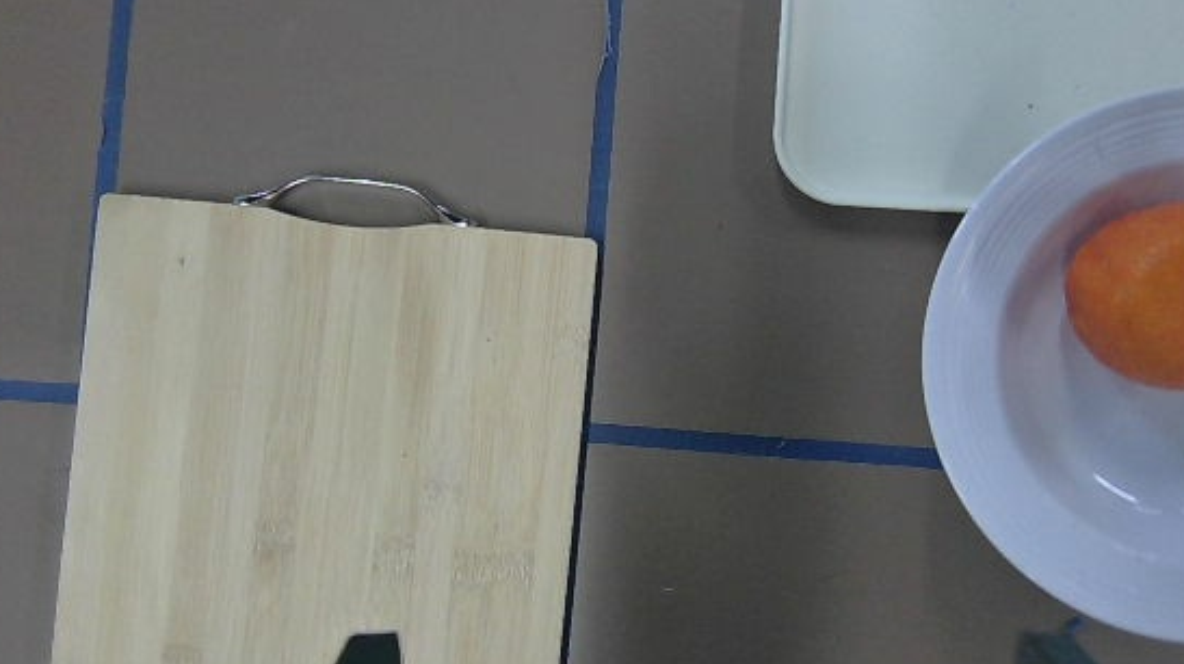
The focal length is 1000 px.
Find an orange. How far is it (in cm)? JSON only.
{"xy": [1176, 290], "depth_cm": 41.9}
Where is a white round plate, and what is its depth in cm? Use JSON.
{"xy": [1133, 496], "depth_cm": 47.5}
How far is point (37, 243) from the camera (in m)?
0.49
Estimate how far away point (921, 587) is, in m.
0.49
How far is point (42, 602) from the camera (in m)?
0.49
